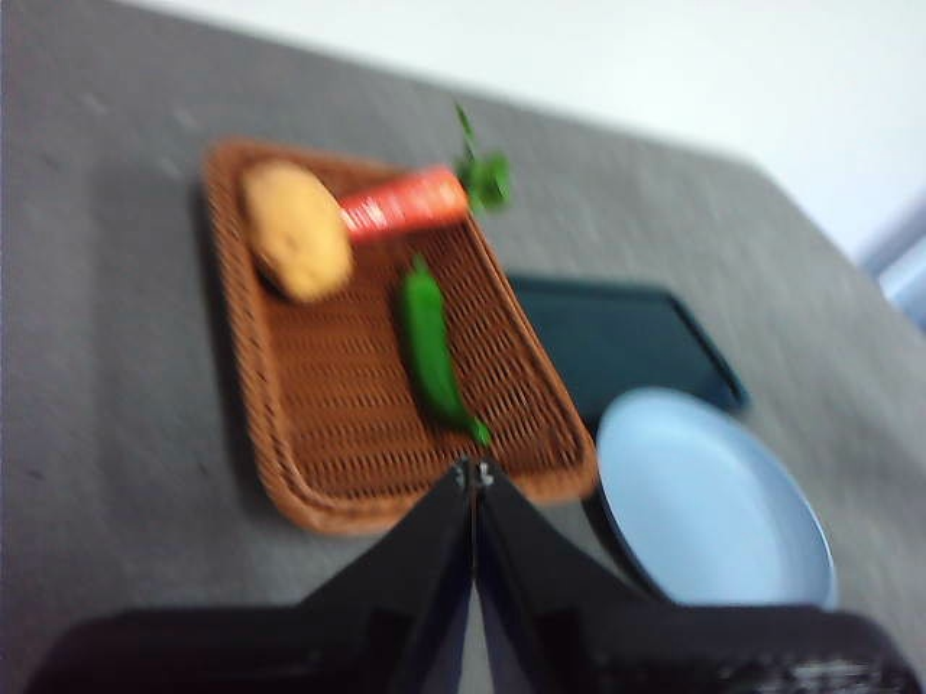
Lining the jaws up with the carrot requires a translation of 34mm left and 7mm up.
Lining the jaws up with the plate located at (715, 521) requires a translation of 179mm right and 220mm down.
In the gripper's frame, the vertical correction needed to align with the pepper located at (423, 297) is 50mm down.
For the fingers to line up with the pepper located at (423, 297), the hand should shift 34mm left.
